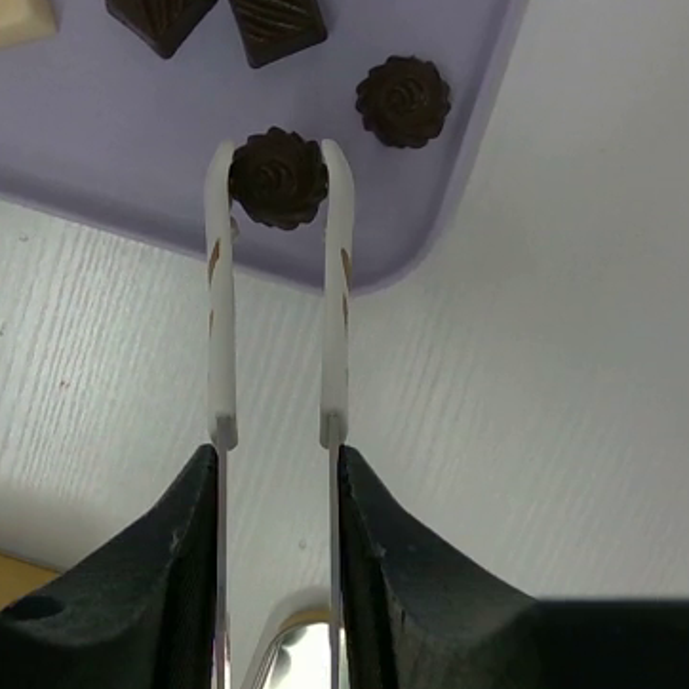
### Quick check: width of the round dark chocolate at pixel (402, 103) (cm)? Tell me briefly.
About 2.9 centimeters.

